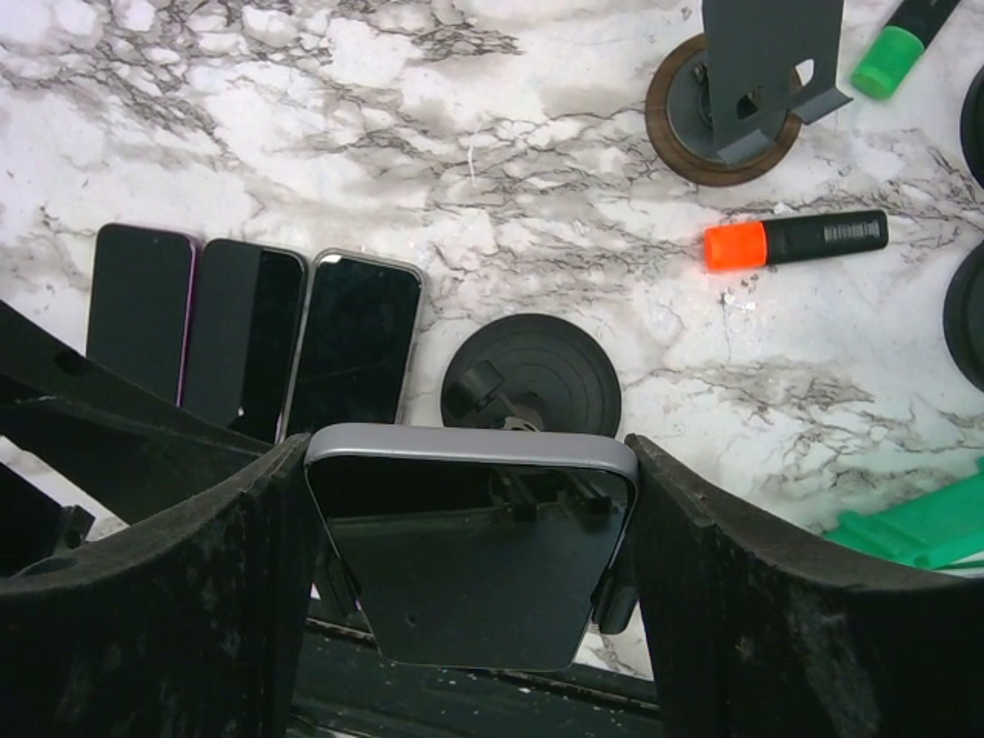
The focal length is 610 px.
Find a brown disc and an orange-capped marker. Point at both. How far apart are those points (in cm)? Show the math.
Brown disc: at (704, 172), depth ≈ 36.4 cm
Orange-capped marker: at (757, 245), depth ≈ 35.4 cm
Offset in the image plane ≈ 5.4 cm
Depth offset = 36.4 − 35.4 = 1.0 cm
Distance = √(offset in the image plane² + depth offset²) = √(5.4² + 1.0²) = 5.5 cm
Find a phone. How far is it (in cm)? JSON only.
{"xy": [145, 265], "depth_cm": 39.1}
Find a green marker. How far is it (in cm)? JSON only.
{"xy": [894, 54], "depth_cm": 34.4}
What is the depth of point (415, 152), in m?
0.385
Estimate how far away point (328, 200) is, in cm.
39.1
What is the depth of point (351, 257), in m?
0.380
